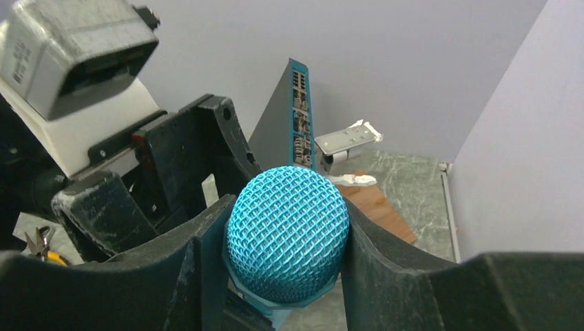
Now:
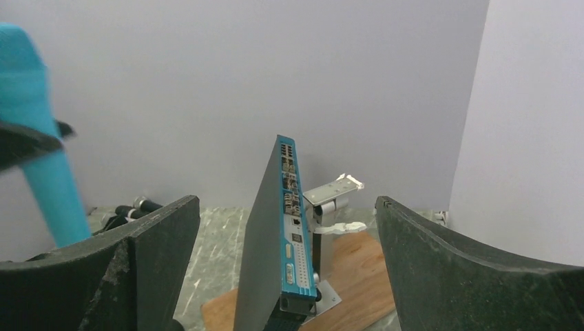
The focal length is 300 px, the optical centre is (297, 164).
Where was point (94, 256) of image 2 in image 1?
on the gripper
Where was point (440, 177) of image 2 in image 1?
[456, 129]
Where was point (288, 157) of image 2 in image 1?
[300, 90]
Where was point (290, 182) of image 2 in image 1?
[302, 123]
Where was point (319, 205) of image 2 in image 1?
[332, 154]
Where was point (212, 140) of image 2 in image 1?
[212, 52]
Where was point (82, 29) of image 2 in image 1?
out of view
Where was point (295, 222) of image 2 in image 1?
hidden
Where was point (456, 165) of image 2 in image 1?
[477, 119]
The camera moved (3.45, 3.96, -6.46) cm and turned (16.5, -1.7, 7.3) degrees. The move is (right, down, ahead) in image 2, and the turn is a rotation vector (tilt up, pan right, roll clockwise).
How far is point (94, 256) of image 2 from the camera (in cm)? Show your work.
In image 1: it moves with the camera, so can't triangulate
Depth by eye ≈ 7.5 cm
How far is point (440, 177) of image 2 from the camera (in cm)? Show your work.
In image 1: (456, 129)
Lens distortion: small
Without the rotation = (456, 129) rotated by (-16.5, 1.7, -7.3) degrees = (467, 195)
Parallax in x = 467 - 440 = 27 px
Pixels from centre = 467 - 297 = 170 px
Depth = (focal length * move right - pixels from centre * move ahead) / parallax = (300 * 3.45 - 170 * (-6.46)) / 27 = (1035 - (-1098.2)) / 27 = 2133.2 / 27 = 79.0 cm
